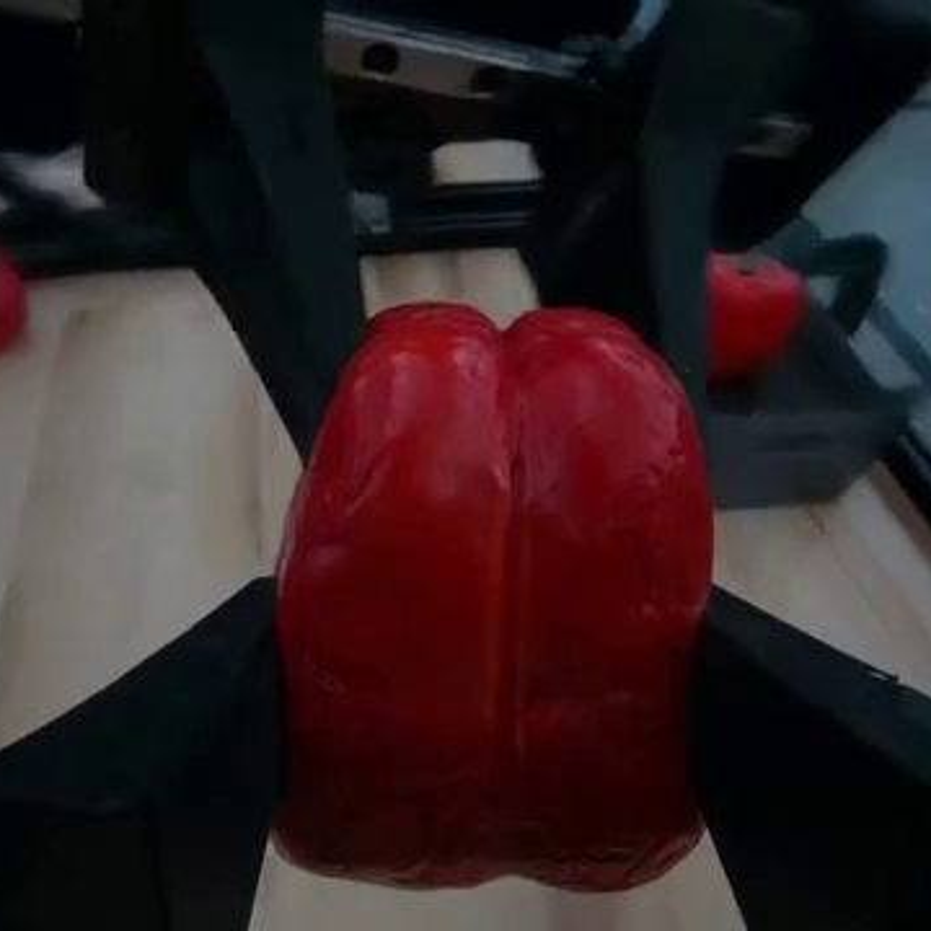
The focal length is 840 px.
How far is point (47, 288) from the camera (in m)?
0.65
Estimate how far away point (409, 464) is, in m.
0.09
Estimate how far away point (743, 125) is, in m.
0.15
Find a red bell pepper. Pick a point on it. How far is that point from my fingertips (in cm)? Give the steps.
Where the fingertips would meet: at (483, 614), depth ≈ 10.9 cm
Red bell pepper: at (495, 554), depth ≈ 9.1 cm
Forward = object depth - fingertip depth = 9.1 - 10.9 = -1.8 cm
Right of the fingertips ≈ -0.1 cm
Down from the fingertips ≈ -0.9 cm
Straight-line distance = √(forward² + right² + down²) = √((-1.8)² + (-0.1)² + (-0.9)²) = 2.0 cm
